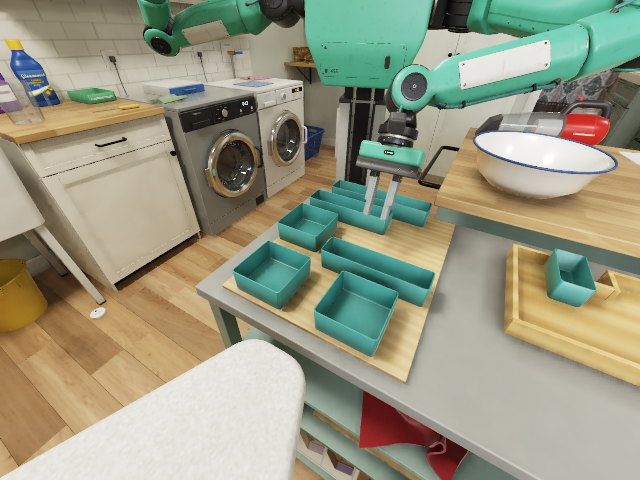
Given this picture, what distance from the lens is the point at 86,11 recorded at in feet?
4.75

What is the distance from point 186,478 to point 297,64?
3.27 metres

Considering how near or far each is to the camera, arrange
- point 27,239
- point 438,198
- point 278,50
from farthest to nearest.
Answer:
point 278,50 > point 27,239 > point 438,198

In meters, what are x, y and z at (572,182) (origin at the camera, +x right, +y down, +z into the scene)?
(0.537, -0.122, 0.571)

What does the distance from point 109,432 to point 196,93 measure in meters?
1.96

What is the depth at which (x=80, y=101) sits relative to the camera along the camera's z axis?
4.606ft

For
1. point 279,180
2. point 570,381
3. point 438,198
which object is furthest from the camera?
point 279,180

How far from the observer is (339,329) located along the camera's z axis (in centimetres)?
37.8

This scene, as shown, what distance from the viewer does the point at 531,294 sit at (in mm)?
476

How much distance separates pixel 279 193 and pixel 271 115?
2.183 ft

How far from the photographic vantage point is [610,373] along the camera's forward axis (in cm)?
36.9

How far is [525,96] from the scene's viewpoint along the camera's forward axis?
7.673ft

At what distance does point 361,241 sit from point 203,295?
13.20 inches

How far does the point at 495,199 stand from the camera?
2.113ft

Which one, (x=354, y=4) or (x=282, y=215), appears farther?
(x=282, y=215)

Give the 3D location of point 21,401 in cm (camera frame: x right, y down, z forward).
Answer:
(-118.0, 63.8, 106.1)

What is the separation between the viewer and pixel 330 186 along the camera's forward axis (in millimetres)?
2590

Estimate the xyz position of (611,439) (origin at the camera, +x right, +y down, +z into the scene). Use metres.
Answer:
(0.339, 0.232, 0.313)

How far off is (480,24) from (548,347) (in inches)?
27.59

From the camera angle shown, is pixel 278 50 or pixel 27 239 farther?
pixel 278 50

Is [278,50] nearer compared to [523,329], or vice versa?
[523,329]

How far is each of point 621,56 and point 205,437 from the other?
28.97 inches

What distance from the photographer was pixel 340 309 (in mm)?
441
